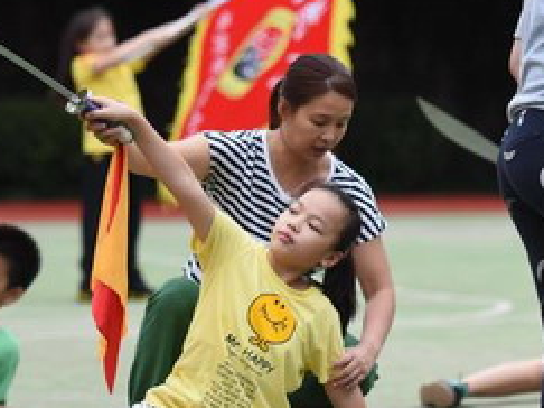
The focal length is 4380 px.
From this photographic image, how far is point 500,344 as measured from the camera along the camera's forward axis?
20.6 m

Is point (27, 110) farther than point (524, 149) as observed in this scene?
Yes

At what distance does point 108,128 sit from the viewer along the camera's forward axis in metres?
11.0

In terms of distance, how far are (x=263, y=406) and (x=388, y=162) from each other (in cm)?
3965

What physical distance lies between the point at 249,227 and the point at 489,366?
636 centimetres

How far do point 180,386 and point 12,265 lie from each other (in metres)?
3.13

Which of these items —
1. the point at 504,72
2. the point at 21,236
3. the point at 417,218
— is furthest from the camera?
the point at 504,72

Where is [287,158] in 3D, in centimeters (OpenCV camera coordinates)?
(5, -13, 1262)

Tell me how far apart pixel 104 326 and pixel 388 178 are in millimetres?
40567

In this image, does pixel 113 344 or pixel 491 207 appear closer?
pixel 113 344

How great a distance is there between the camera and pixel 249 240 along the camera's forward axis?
39.4 feet

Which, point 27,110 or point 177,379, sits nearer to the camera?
point 177,379

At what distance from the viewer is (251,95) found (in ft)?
79.9

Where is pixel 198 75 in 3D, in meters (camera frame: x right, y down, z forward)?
(-0.42, -0.73, 24.86)

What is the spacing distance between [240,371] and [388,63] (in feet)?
140

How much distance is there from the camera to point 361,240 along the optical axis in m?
12.5

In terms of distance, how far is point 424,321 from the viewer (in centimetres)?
2285

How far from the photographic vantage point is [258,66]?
2442cm

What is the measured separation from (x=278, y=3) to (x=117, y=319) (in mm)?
13135

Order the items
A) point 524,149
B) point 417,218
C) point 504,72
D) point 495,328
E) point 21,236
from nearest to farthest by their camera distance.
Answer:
point 524,149 < point 21,236 < point 495,328 < point 417,218 < point 504,72

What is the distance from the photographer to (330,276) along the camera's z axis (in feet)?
41.8

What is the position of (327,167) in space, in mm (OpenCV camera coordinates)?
(164, -108, 12804)

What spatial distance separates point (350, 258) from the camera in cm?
1267
